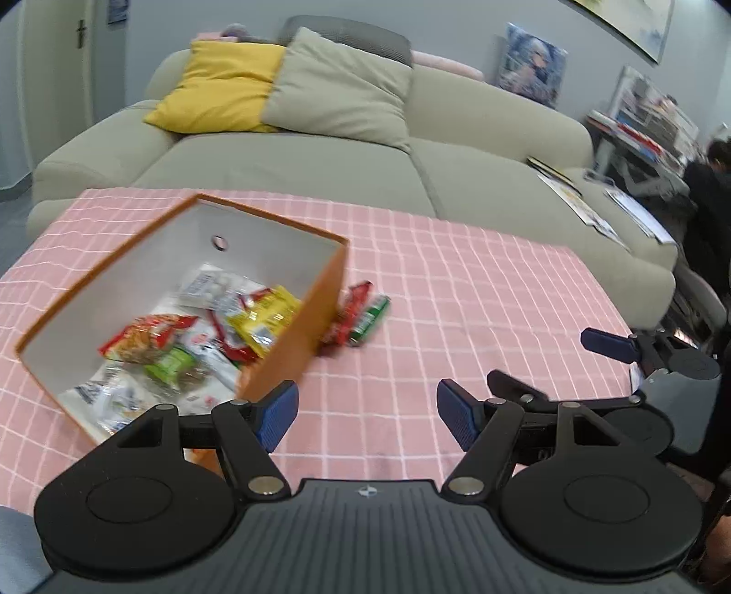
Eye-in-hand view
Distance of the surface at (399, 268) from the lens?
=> 51.4 centimetres
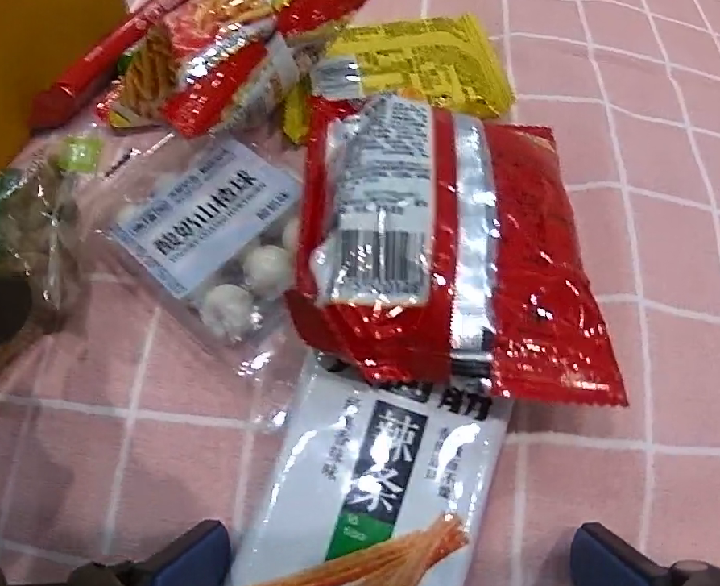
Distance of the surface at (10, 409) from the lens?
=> 16.8 centimetres
